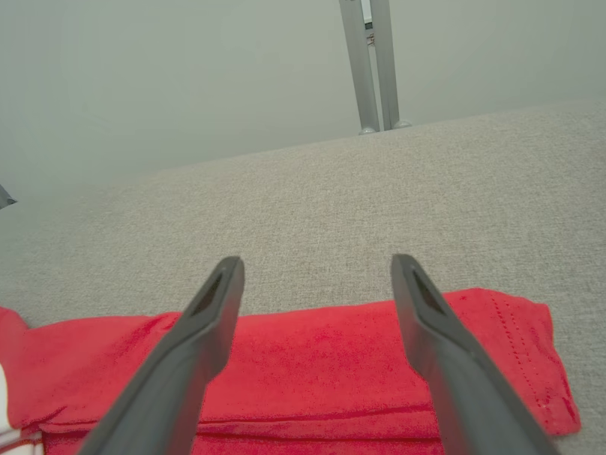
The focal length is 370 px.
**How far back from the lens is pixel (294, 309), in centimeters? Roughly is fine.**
24 centimeters

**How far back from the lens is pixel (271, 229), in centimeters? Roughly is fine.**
31 centimeters

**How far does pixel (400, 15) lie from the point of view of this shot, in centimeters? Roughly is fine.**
62 centimeters

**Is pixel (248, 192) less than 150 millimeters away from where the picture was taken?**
no

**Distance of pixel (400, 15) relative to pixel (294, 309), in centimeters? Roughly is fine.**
58 centimeters

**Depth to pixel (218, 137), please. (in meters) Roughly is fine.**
0.80 meters

